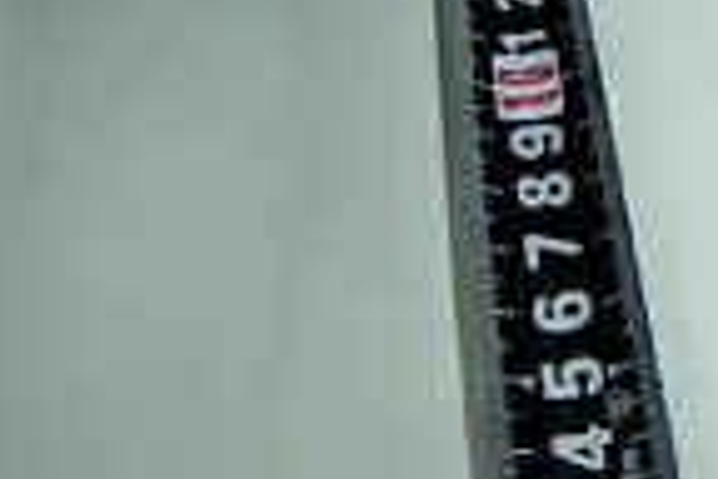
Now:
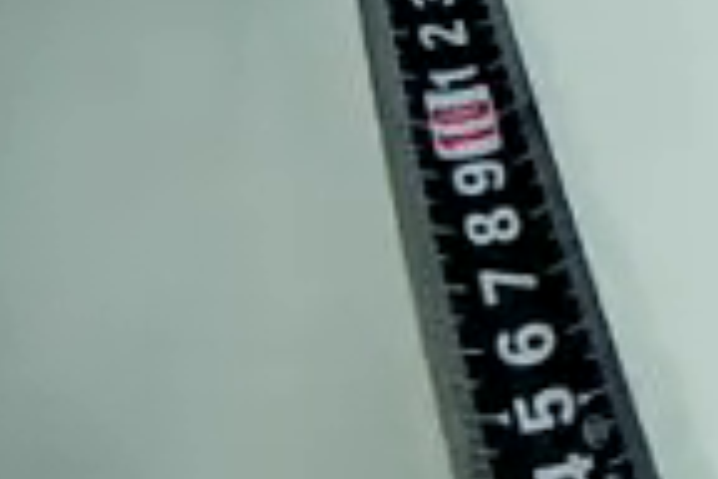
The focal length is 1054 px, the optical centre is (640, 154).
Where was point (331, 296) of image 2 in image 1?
out of view
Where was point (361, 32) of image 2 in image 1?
[448, 188]
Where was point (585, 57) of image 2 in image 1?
[704, 269]
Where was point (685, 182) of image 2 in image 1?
out of view
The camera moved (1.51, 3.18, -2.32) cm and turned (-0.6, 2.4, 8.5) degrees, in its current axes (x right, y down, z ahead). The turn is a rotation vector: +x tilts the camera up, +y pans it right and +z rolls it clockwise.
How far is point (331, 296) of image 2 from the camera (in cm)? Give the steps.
Same point in image 1: out of view, so can't triangulate
Depth ~ 16.1 cm
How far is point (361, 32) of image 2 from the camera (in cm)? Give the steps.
Same point in image 1: (448, 188)
Lens distortion: too large to triangulate
Depth ~ 19.1 cm
